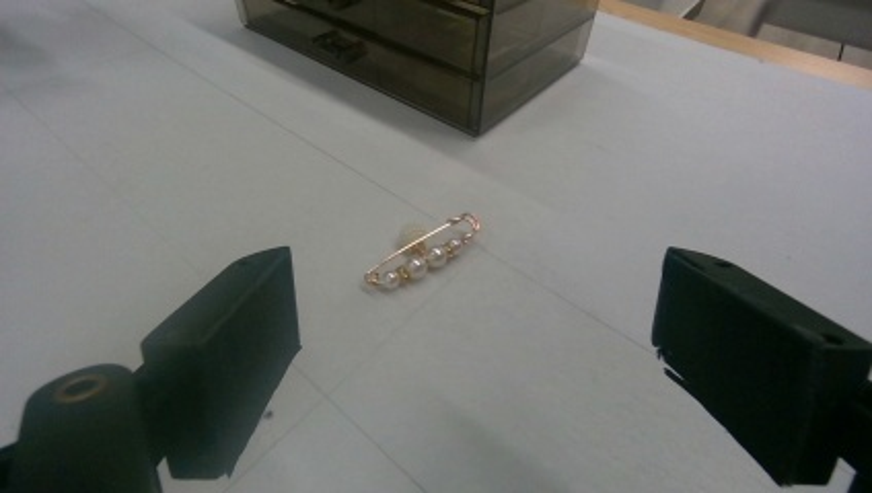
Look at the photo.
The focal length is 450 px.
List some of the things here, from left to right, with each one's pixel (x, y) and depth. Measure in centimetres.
1. gold pearl brooch pin: [420, 251], 19.8 cm
2. transparent brown drawer box: [467, 66], 23.5 cm

